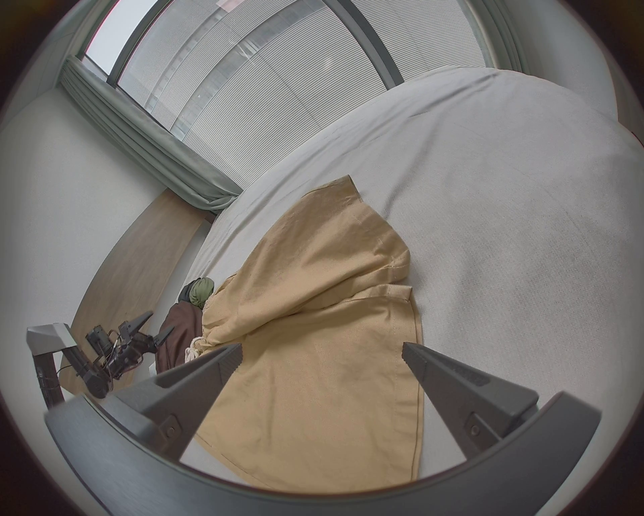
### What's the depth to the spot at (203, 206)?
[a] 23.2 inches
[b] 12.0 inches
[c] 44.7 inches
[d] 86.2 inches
c

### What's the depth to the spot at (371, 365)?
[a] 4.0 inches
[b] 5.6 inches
b

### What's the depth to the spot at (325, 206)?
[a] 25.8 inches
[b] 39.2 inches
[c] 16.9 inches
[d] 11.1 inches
d

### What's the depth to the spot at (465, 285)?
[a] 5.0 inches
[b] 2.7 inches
a

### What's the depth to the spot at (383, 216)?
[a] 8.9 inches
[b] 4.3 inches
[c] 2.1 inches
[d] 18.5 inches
a

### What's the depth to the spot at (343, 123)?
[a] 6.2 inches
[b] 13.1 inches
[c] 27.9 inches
c

